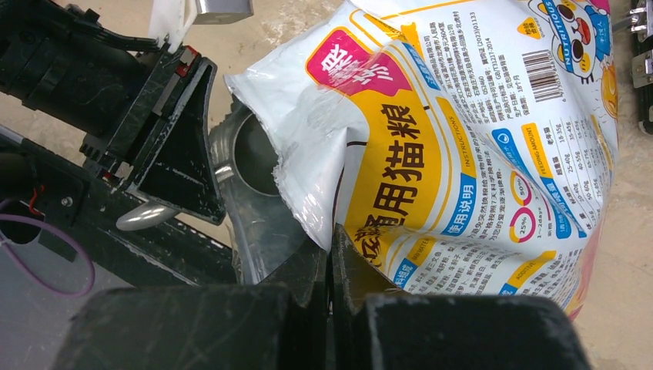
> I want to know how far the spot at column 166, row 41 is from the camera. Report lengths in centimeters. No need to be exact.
21 cm
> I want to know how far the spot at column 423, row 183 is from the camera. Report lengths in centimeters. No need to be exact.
16 cm
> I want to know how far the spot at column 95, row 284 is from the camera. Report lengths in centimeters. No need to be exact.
46 cm
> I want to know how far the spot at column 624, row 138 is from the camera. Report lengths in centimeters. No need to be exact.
32 cm
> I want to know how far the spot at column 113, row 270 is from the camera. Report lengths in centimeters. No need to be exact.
45 cm
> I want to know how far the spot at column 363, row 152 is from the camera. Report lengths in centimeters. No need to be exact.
14 cm
